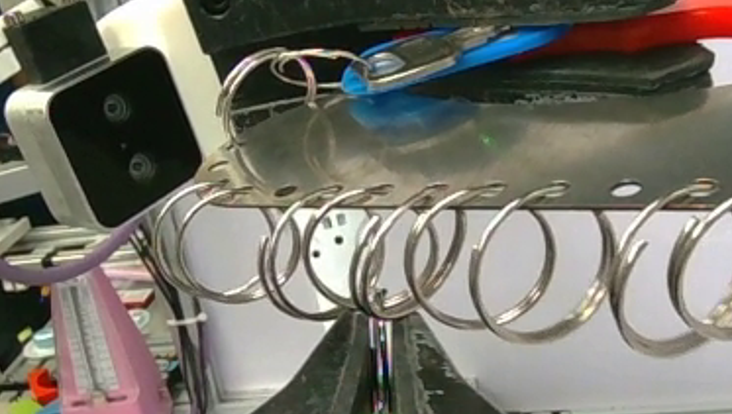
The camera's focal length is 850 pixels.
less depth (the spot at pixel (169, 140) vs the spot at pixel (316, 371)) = the spot at pixel (316, 371)
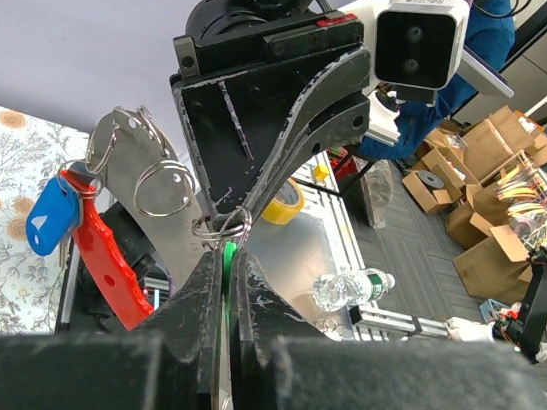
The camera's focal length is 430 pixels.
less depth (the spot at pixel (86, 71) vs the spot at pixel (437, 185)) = the spot at pixel (86, 71)
